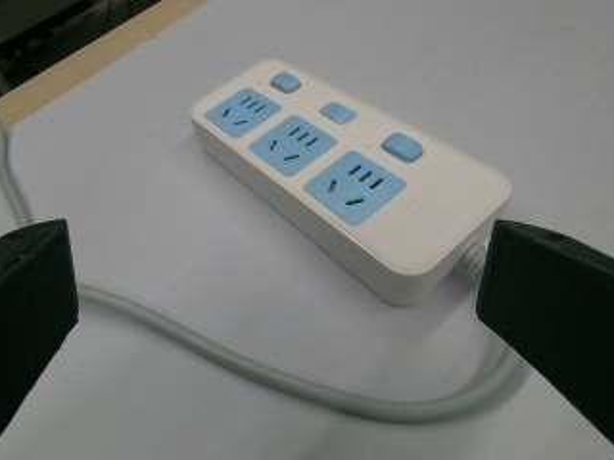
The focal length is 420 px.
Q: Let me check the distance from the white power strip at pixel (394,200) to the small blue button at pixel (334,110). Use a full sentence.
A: Going straight from the white power strip at pixel (394,200) to the small blue button at pixel (334,110) covers 6.8 cm.
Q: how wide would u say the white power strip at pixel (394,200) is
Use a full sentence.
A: Width-wise, the white power strip at pixel (394,200) comes in at 7.3 cm.
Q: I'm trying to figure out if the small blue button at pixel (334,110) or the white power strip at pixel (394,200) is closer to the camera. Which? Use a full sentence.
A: For the small blue button at pixel (334,110) versus the white power strip at pixel (394,200), closer to the camera is the white power strip.
